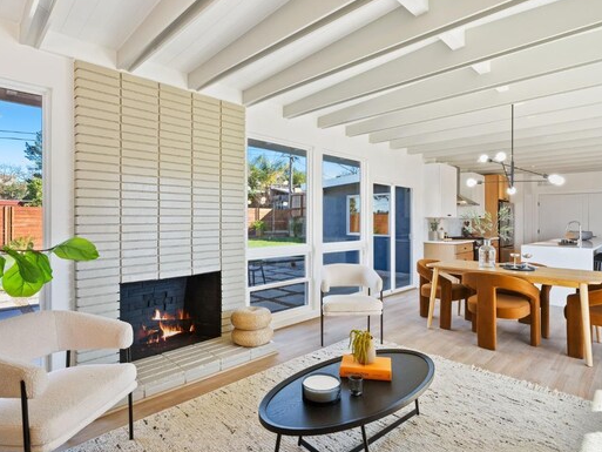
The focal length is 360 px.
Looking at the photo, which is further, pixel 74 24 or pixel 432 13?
pixel 74 24

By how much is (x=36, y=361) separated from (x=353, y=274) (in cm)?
297

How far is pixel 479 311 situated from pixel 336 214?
2.29 m

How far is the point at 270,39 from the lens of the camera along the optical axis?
7.63 feet

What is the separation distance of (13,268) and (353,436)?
211cm

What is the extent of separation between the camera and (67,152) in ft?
9.11

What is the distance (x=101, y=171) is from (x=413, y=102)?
2.92 m

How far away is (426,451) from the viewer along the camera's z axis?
2030 mm

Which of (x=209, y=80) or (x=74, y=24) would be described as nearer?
(x=74, y=24)

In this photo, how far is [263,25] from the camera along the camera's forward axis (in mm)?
2358

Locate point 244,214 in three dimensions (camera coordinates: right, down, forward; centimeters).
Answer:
(-61, -13, 389)

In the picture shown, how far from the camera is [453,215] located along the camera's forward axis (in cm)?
699

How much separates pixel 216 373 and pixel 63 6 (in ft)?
9.46

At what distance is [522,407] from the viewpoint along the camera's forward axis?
8.05 ft

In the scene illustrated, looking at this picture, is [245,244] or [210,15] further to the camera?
[245,244]

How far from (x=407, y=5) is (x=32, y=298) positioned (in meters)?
3.29

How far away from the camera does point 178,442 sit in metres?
2.17

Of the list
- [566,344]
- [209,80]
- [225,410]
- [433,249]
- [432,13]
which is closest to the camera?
[432,13]

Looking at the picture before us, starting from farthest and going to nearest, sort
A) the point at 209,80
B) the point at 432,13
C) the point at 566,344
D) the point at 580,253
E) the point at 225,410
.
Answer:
the point at 580,253 > the point at 566,344 > the point at 209,80 > the point at 225,410 > the point at 432,13

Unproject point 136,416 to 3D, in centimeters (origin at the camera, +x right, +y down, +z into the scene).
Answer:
(-110, 128, 247)

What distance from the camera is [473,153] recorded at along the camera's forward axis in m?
6.14

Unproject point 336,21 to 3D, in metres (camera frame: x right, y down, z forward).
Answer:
(0.22, -1.26, 2.17)

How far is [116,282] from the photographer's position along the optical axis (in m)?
3.00
